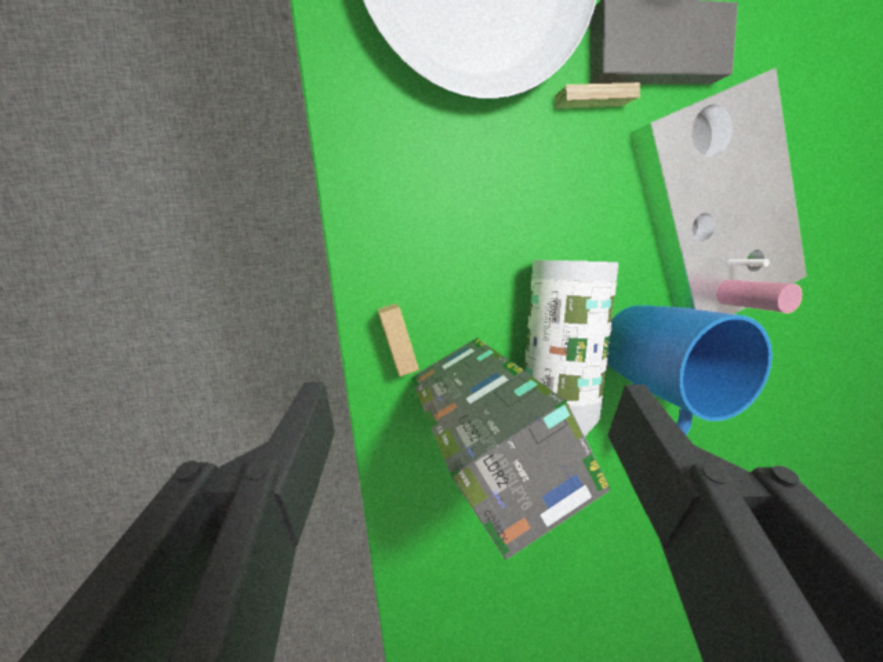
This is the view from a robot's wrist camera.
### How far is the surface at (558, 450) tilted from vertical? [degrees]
90

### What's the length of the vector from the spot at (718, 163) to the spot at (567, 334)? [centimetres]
22.1

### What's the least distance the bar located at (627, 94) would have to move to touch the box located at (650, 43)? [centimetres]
0.7

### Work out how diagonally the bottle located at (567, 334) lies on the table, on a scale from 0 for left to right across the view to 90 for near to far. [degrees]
88

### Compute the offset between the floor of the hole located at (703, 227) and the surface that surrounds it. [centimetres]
1.9

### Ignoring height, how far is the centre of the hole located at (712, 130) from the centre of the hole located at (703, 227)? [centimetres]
8.3

